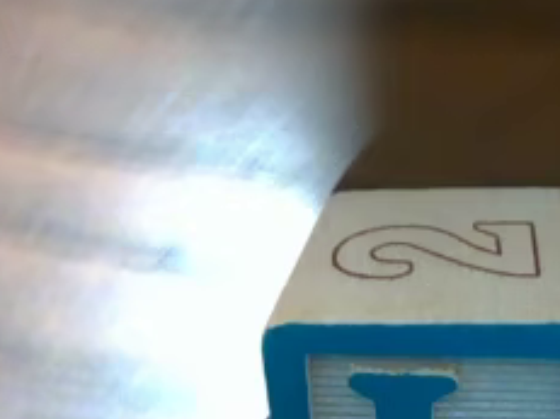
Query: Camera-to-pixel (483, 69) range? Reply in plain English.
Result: Relative to the camera, pixel (483, 69) sits at a depth of 8.5 centimeters.
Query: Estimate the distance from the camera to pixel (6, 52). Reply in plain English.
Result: The distance from the camera to pixel (6, 52) is 9.9 centimeters.
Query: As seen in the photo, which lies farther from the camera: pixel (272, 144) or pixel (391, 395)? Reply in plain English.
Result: Of pixel (272, 144) and pixel (391, 395), the one sitting further away is pixel (272, 144).
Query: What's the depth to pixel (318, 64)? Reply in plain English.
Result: The z-distance from the camera to pixel (318, 64) is 9.0 centimeters.
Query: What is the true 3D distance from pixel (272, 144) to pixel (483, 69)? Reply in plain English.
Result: Straight-line distance, pixel (272, 144) to pixel (483, 69): 2.6 centimeters.
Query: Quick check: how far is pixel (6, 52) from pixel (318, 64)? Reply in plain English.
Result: Measured point to point, pixel (6, 52) and pixel (318, 64) are 3.7 centimeters apart.
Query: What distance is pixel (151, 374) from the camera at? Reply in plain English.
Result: Along the camera's viewing axis, pixel (151, 374) is 11.4 centimeters out.
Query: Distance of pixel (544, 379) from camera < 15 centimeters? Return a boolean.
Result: True
